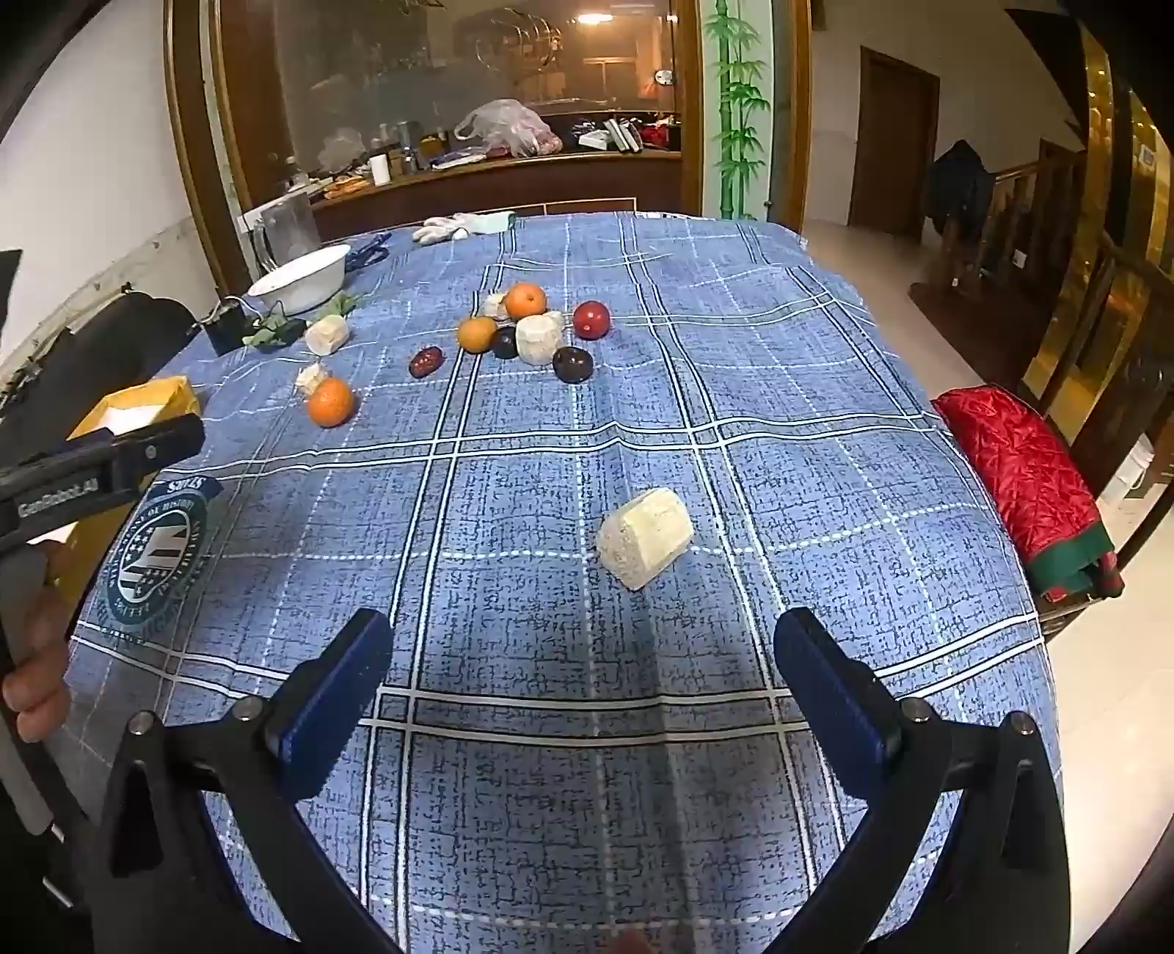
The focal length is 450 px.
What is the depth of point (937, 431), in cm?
22.9
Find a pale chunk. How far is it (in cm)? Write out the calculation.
Pixel: (646, 538)
Endpoints: (604, 567), (683, 503)
Span in pixels = √((683 - 604)² + (567 - 503)²) = 102 px
True span ≈ 4.3 cm
Distance from the camera = focal length · true span / span in pixels = 450 · 4.3 / 102 = 19.0 cm
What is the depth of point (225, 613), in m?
0.183
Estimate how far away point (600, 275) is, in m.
0.439
